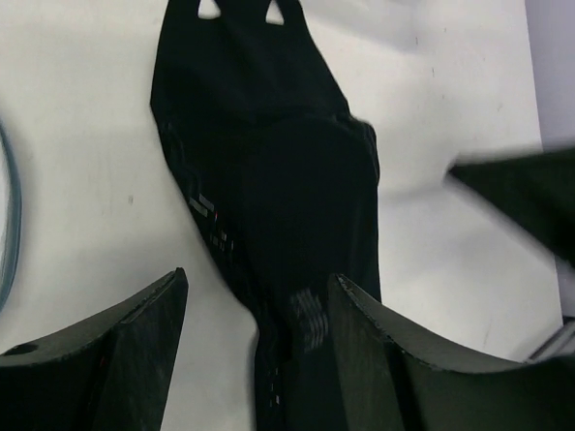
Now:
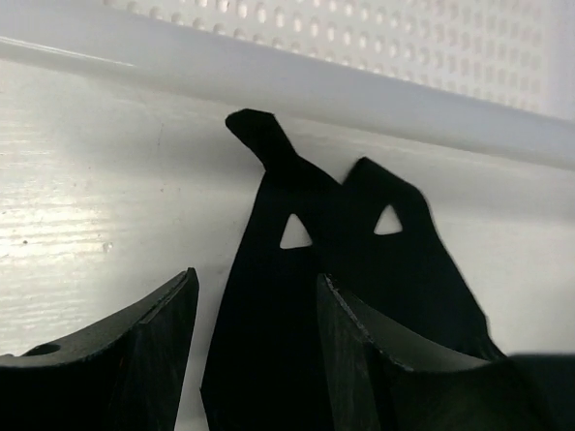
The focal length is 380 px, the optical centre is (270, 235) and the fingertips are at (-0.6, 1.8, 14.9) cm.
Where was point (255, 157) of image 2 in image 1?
out of view
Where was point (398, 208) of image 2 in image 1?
[279, 2]
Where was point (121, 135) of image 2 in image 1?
out of view
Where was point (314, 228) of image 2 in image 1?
[221, 3]
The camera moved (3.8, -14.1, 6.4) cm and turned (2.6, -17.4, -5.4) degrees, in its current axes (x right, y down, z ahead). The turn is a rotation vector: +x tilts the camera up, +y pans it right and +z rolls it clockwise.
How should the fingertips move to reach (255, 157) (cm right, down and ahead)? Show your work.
Same point in image 1: out of view, so can't triangulate
Depth ≈ 18.7 cm
Right of the camera = (x - centre x) * depth / focal length = (255 - 270) * 18.7 / 380 = -0.7 cm
Down from the camera = (y - centre y) * depth / focal length = (157 - 235) * 18.7 / 380 = -3.8 cm
From the fingertips = (right, down, depth) - fingertips = (-0.7, -3.8, 18.7) - (-0.6, 1.8, 14.9) = (-0.1, -5.6, 3.8) cm
Between the fingers? no
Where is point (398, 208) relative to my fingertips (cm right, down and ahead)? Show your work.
Same point in image 1: (279, 2)
Lens distortion: small
Without the rotation = (279, 2) rotated by (-2.6, 17.4, 5.4) degrees = (420, 19)
Disparity in y = 19 - 208 = -189 px
Pixels from centre = 19 - 235 = -216 px
Depth = (focal length * move down - pixels from centre * move ahead) / disparity = (380 * (-14.1) - (-216) * 6.4) / (-189) = (-5358 - (-1382.4)) / (-189) = -3975.6 / (-189) = 21.0 cm
Right of the camera = (x - centre x) * depth / focal length = (398 - 270) * 21.0 / 380 = 7.1 cm
Down from the camera = (y - centre y) * depth / focal length = (208 - 235) * 21.0 / 380 = -1.5 cm
From the fingertips = (right, down, depth) - fingertips = (7.1, -1.5, 21.0) - (-0.6, 1.8, 14.9) = (7.7, -3.3, 6.1) cm
Between the fingers? no
